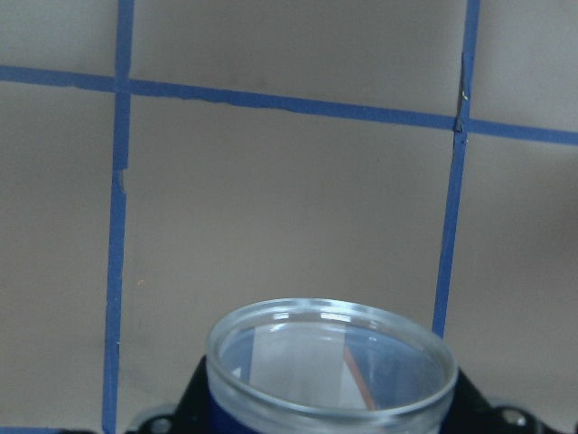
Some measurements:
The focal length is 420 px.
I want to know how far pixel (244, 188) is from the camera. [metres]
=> The depth is 0.293 metres.
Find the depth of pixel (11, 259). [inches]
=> Roughly 11.0 inches from the viewpoint.
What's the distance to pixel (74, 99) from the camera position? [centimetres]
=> Around 27.3 centimetres.
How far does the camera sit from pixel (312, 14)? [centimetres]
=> Looks like 28.6 centimetres.
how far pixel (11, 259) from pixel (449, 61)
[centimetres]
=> My estimate is 33.2 centimetres.
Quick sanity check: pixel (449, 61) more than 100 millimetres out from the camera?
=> Yes
